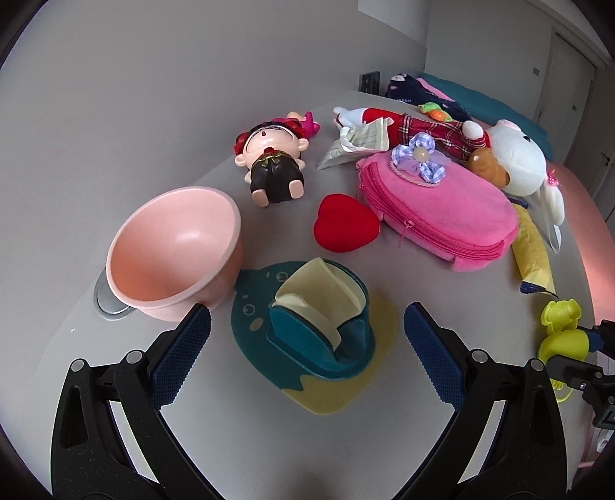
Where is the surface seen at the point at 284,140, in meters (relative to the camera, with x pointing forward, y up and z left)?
(0.171, 0.081, 0.019)

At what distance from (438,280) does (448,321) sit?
0.031 m

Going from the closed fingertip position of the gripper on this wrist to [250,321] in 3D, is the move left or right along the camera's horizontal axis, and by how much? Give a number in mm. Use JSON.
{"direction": "left", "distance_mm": 33}

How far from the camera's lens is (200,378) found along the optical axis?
0.346ft

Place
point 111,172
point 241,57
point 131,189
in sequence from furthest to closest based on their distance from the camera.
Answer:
point 241,57 → point 131,189 → point 111,172

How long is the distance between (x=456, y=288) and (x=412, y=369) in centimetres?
6.8

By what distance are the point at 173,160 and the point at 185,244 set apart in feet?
0.272

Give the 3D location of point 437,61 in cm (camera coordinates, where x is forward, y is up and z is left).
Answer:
(177.2, 207.5, -146.1)

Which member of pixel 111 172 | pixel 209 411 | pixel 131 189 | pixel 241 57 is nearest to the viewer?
pixel 209 411

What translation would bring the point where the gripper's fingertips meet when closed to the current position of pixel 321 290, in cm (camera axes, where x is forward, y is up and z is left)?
(-3.4, 1.6, -0.5)

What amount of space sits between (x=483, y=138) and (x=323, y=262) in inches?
7.57

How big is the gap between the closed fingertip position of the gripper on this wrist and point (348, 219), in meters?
0.062

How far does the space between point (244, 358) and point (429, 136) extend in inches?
7.28

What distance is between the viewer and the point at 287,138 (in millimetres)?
173

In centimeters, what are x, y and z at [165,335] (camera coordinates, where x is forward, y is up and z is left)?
(7.5, -3.5, 5.5)

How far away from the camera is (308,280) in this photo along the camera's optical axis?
0.323 feet

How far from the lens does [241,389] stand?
4.09 inches

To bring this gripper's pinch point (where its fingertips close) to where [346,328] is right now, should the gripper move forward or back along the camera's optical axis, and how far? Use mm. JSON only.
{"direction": "back", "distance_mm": 28}

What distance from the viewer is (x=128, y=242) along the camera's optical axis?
11.6 centimetres

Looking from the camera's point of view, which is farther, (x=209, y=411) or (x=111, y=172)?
(x=111, y=172)

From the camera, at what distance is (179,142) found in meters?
0.171

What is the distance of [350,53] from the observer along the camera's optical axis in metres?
0.367

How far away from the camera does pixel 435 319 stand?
128mm

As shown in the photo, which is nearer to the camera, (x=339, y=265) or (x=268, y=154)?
(x=339, y=265)

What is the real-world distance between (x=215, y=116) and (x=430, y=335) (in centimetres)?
24.0

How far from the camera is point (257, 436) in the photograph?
87 mm
